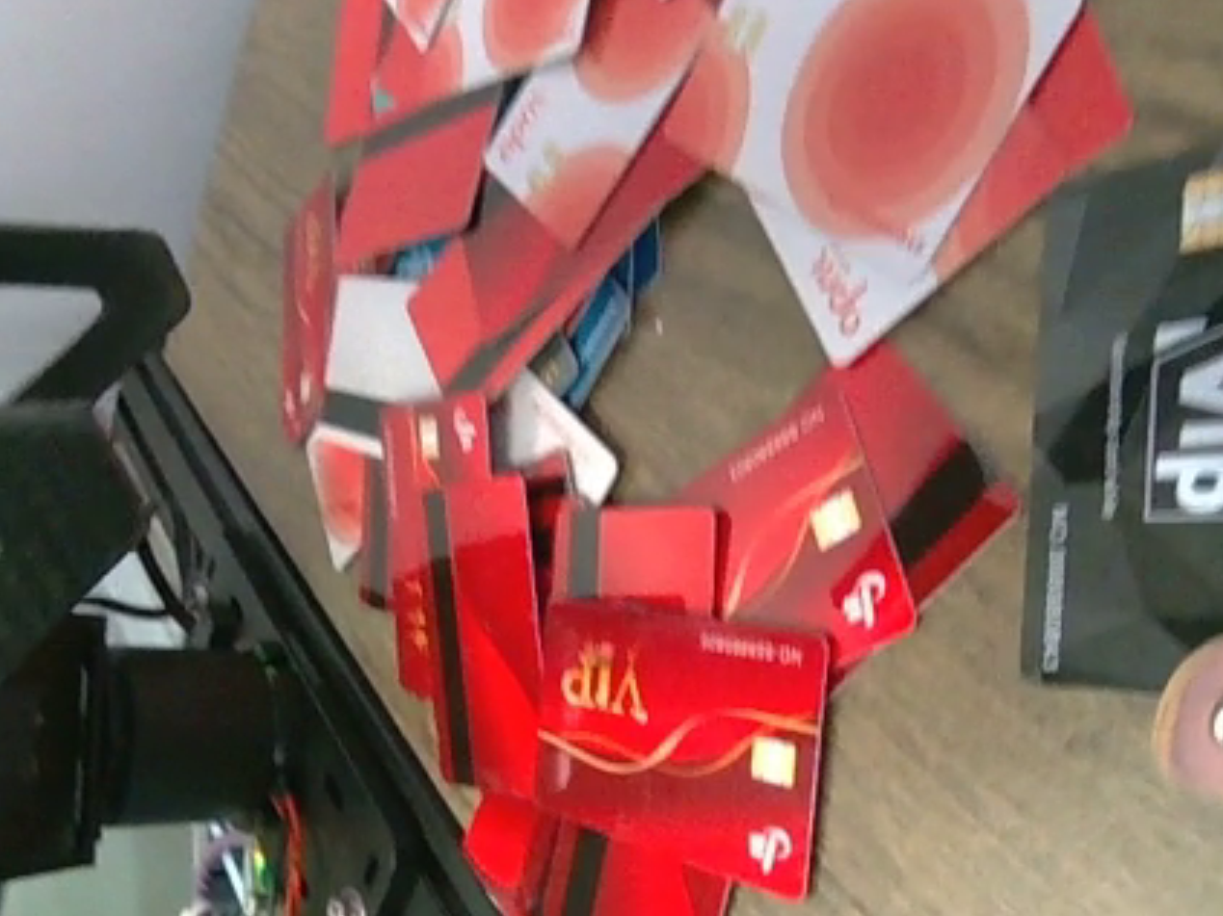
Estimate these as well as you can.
Mirror the photo across its vertical centre line. From the red credit card @ x=481, y=582, which way is the pink-white card @ x=868, y=70 now, left or right?
Left.
Spin the picture half a turn in its own plane. Which side of the red credit card @ x=481, y=582 is the red VIP card @ x=675, y=720 on then, right or left?
Left.
To widen the gap between the pink-white card @ x=868, y=70 and the red VIP card @ x=675, y=720 by nudging only the red VIP card @ x=675, y=720, which side of the red VIP card @ x=675, y=720 do you touch, left or right, in the camera's view?
Right.
